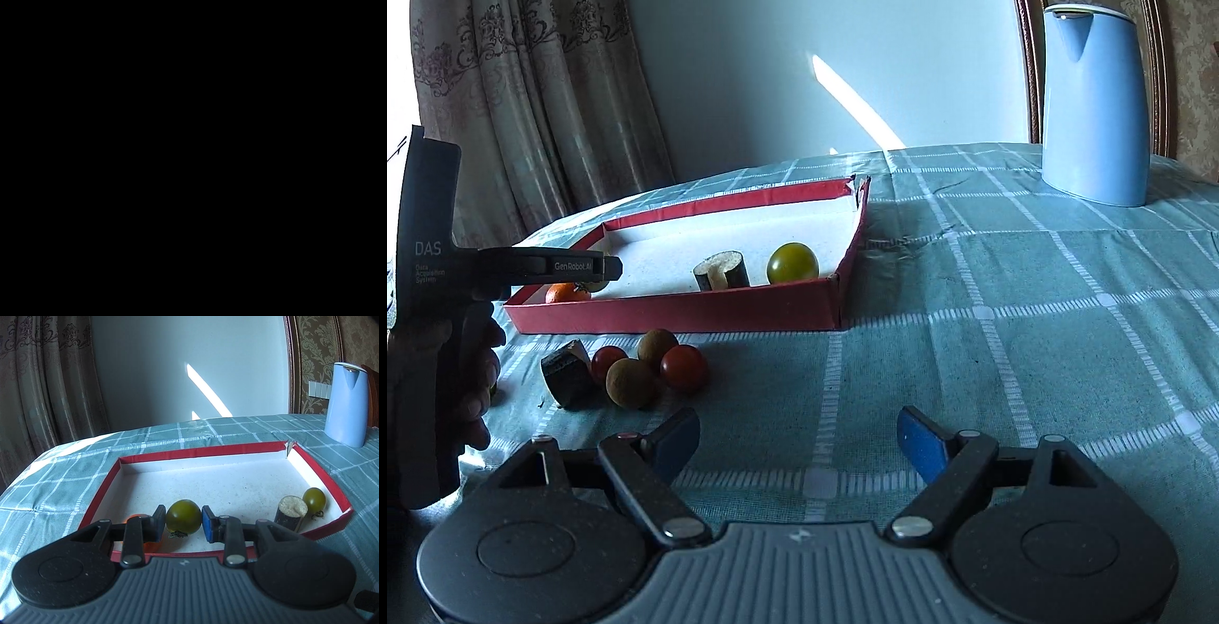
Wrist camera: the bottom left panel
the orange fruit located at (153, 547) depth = 160 mm
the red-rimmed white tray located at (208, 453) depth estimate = 296 mm
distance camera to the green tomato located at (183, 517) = 136 mm
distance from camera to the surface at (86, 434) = 1036 mm
